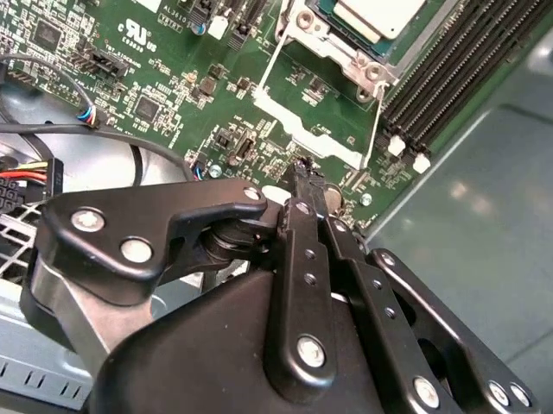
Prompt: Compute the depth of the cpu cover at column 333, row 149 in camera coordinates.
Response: The cpu cover at column 333, row 149 sits about 8.3 inches away.

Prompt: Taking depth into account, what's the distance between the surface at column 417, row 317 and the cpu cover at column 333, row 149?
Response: Just about 5.0 inches.

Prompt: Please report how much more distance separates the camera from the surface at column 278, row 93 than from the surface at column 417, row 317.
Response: My estimate is 3.5 inches.

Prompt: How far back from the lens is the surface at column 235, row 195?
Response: I'd say 4.3 inches.

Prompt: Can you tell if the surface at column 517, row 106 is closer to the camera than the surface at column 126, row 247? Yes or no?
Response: No.

